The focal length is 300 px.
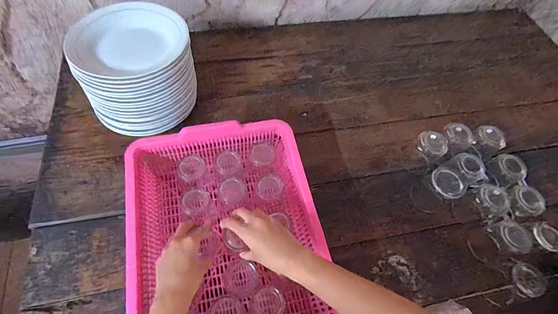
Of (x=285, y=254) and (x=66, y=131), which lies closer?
(x=285, y=254)

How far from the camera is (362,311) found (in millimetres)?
360

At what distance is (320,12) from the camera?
0.99m

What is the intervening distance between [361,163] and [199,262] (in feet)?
1.45

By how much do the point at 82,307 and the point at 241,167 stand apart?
371mm

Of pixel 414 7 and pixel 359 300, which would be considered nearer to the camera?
pixel 359 300

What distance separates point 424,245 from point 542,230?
0.22 meters

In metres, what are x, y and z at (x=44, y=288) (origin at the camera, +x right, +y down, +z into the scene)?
(-0.424, 0.236, 0.544)

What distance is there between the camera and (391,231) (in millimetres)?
653

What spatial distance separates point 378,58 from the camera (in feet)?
2.91

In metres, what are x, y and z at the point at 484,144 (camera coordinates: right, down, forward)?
(0.467, -0.030, 0.707)

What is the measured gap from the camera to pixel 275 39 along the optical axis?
0.95 metres

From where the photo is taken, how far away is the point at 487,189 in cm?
66.0

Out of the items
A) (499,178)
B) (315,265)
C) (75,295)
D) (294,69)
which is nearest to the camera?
(315,265)

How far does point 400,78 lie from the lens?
86.3 cm

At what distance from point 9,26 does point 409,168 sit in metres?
1.17

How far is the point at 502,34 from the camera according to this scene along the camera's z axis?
40.29 inches

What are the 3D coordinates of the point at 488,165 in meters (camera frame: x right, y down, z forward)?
(0.451, 0.018, 0.673)

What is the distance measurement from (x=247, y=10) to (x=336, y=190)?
2.066 feet

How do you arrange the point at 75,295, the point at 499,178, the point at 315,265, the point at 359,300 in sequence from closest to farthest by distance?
the point at 359,300 < the point at 315,265 < the point at 75,295 < the point at 499,178

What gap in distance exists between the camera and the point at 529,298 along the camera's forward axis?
0.55 metres

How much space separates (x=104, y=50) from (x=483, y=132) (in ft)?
2.75

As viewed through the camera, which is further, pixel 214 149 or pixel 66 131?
pixel 66 131
